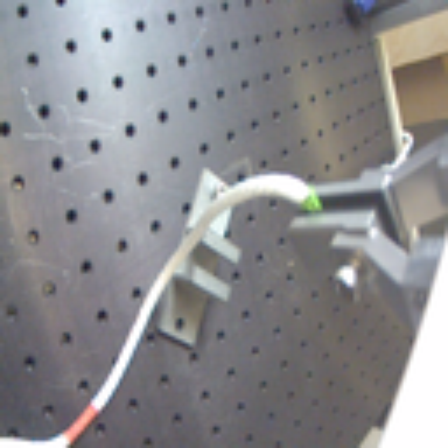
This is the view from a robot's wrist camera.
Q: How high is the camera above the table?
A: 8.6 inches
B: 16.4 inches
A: A
